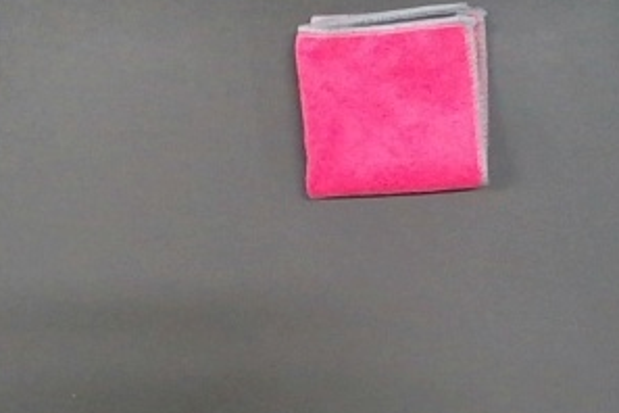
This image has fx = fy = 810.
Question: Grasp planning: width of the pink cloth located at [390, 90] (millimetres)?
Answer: 121 millimeters

